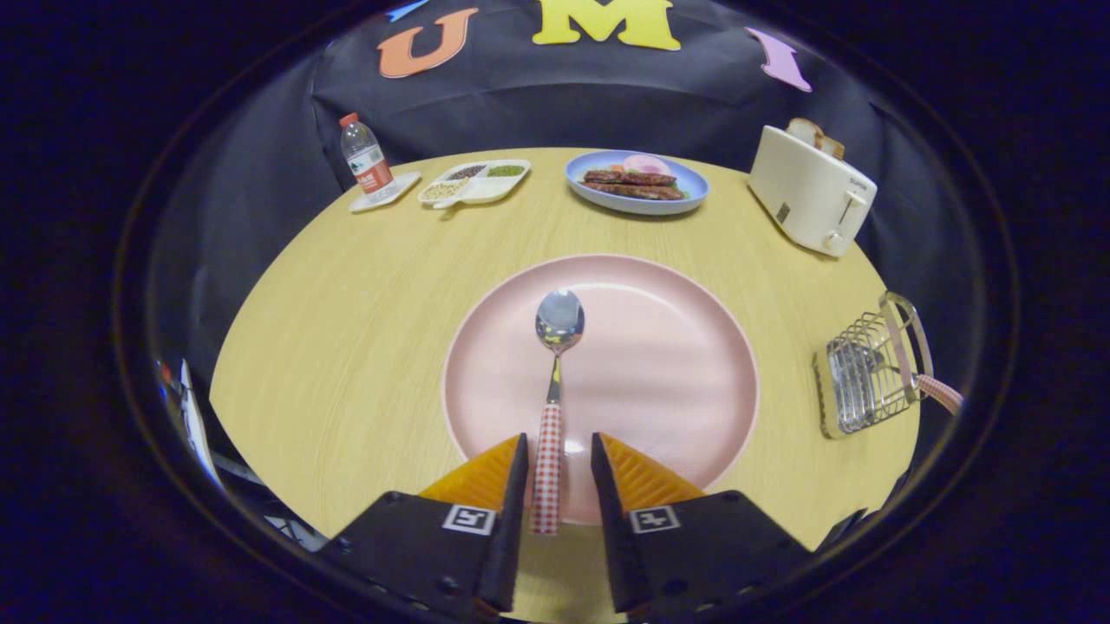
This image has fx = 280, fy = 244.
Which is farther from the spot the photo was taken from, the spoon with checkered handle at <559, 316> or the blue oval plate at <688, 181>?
blue oval plate

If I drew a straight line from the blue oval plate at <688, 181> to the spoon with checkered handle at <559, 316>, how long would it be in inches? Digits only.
13.5

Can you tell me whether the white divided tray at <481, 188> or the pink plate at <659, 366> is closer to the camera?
pink plate

